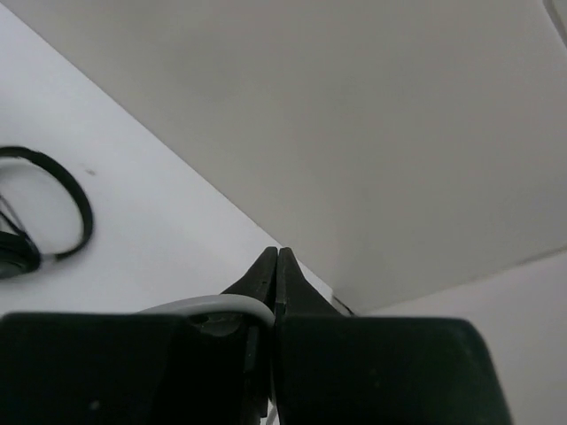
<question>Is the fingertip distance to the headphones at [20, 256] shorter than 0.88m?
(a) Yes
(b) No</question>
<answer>(a)</answer>
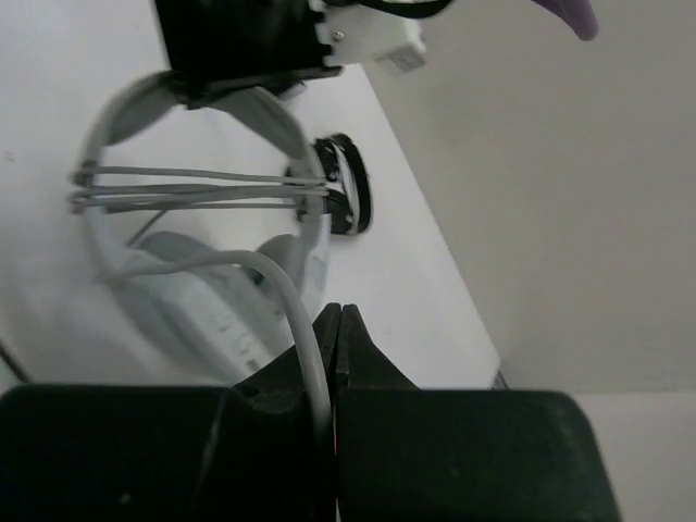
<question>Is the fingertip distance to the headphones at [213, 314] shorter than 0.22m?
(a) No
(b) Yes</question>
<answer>(b)</answer>
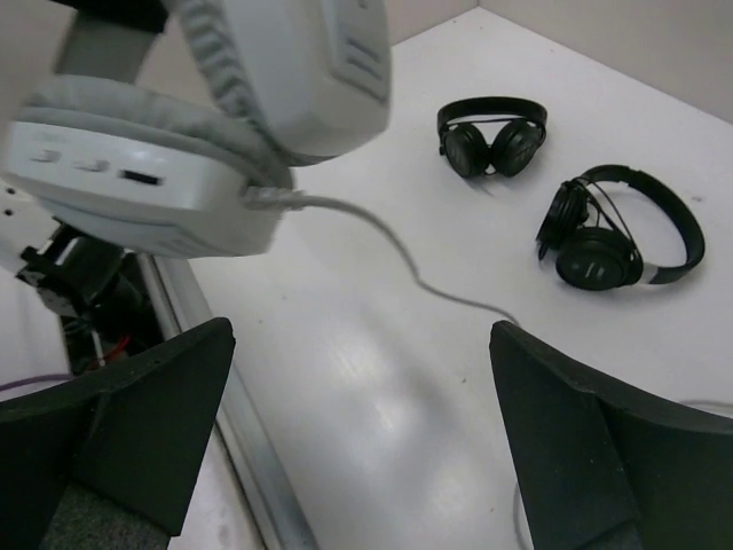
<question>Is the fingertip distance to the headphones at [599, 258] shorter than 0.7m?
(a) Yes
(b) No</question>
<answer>(a)</answer>
